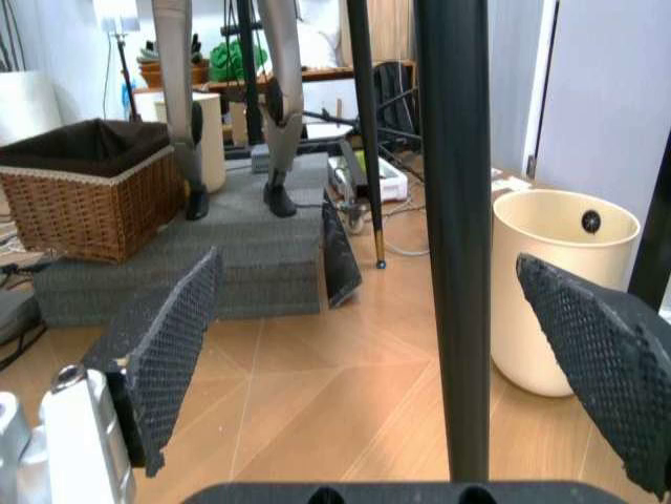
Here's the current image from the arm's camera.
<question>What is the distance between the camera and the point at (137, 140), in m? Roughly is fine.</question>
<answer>1.16</answer>
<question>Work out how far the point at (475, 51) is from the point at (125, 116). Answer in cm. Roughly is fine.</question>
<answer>268</answer>
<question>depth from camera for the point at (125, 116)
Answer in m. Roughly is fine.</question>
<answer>2.33</answer>
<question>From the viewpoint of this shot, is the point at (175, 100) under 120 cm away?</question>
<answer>yes</answer>
